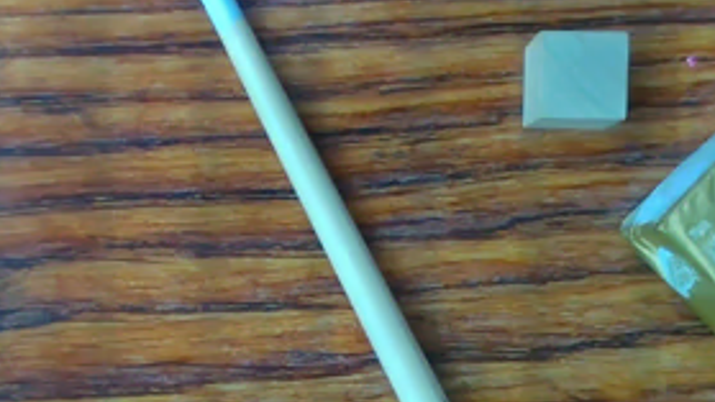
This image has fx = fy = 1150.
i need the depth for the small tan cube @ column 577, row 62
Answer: 39.4 centimetres
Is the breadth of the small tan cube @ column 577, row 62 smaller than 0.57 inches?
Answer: no
